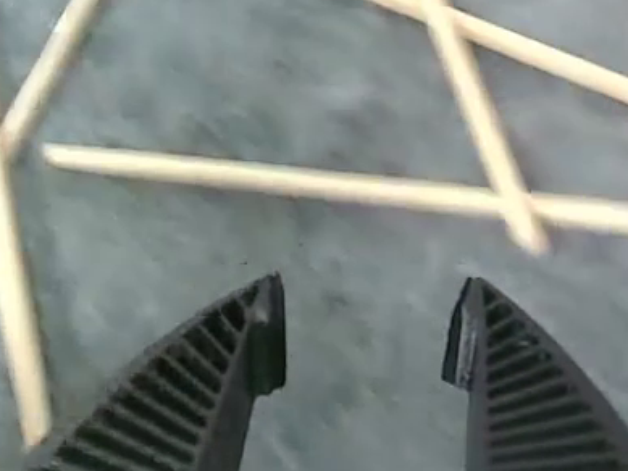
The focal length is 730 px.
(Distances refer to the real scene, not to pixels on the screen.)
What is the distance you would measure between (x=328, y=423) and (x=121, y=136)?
91 mm

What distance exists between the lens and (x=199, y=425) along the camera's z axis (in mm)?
100

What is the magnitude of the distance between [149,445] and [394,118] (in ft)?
0.364

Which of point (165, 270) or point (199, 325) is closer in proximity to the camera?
point (199, 325)

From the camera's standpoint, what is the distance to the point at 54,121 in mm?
198

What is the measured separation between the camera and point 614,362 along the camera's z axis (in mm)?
164

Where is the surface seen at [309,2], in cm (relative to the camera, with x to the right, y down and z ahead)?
(-0.1, -6.2, 18.9)

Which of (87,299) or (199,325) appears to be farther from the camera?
(87,299)

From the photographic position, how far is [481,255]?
17.2cm

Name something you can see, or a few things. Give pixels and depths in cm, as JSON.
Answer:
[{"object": "grey tabletop", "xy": [213, 75], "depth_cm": 19.1}]

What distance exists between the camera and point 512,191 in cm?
17.1

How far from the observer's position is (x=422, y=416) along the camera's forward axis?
17.0 cm

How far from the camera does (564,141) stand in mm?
172

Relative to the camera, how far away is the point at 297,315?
17.9 cm

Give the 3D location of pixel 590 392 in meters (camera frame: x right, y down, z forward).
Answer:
(0.038, 0.022, 0.101)

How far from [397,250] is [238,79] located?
0.203 feet

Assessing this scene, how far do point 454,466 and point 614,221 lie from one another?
2.64 inches
